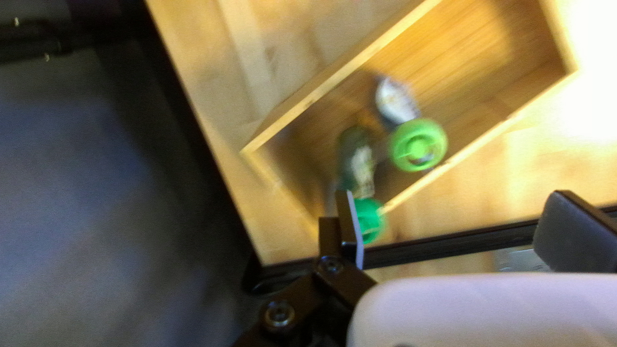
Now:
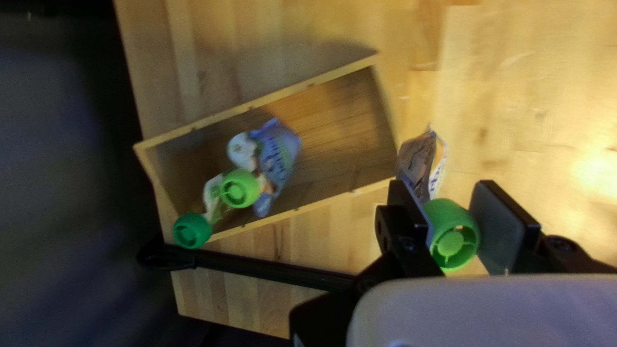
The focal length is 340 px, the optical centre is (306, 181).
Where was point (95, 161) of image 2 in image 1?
[159, 202]
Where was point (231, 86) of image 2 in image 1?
[309, 53]
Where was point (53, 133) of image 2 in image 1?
[112, 184]
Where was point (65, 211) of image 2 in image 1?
[150, 266]
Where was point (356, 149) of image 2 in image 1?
[485, 73]
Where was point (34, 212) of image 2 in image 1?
[122, 276]
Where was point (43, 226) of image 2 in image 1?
[135, 289]
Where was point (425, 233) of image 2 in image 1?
on the gripper
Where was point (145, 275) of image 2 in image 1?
[241, 310]
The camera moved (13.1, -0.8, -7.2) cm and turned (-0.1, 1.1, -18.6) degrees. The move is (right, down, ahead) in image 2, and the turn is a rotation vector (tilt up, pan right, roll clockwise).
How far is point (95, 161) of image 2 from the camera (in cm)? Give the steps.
Match in image 1: (159, 202)
Lens distortion: small
Without the rotation = (159, 202) rotated by (0.1, -1.1, 18.6) degrees = (152, 152)
Shift in x = 152 - 95 = 57 px
Pixels from centre = 152 - 306 = -154 px
Depth = (focal length * move right - pixels from centre * move ahead) / shift = (340 * 13.1 - (-154) * (-7.2)) / 57 = (4454 - 1108.8) / 57 = 3345.2 / 57 = 58.7 cm
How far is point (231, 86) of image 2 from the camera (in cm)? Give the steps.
Match in image 1: (309, 53)
Lens distortion: small
Without the rotation = (309, 53) rotated by (0.1, -1.1, 18.6) degrees = (343, 59)
Shift in x = 343 - 231 = 112 px
Pixels from centre = 343 - 306 = 37 px
Depth = (focal length * move right - pixels from centre * move ahead) / shift = (340 * 13.1 - 37 * (-7.2)) / 112 = (4454 - (-266.4)) / 112 = 4720.4 / 112 = 42.1 cm
